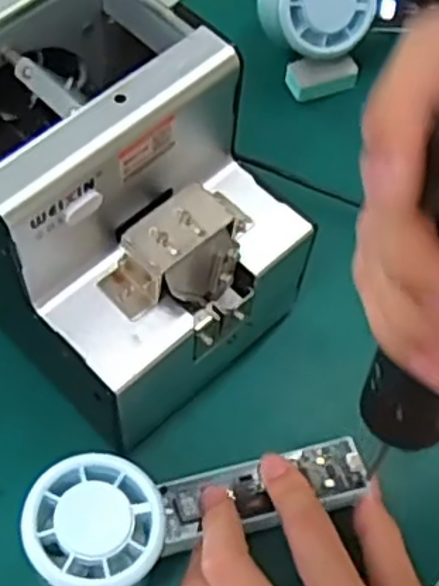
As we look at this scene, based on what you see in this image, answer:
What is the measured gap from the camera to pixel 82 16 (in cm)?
37.2

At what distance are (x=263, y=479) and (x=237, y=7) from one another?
1.152 ft

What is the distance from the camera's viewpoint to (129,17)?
1.203 ft

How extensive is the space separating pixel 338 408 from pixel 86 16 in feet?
0.735

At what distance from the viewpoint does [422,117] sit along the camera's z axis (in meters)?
0.188

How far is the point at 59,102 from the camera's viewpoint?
334 mm

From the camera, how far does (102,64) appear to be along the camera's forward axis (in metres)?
0.408

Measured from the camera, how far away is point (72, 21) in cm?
37.1

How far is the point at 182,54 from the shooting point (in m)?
0.329

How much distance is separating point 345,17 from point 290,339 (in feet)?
0.657

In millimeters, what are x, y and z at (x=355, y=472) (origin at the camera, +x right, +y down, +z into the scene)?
(60, 81, 362)

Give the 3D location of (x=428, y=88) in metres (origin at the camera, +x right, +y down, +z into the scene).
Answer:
(0.047, -0.046, 0.190)

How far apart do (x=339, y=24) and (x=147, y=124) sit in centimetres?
21.4

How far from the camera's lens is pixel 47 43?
1.205 feet

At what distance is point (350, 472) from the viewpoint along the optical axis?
0.362 m

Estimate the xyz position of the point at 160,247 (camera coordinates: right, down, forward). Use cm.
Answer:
(-2.5, -1.9, 33.4)
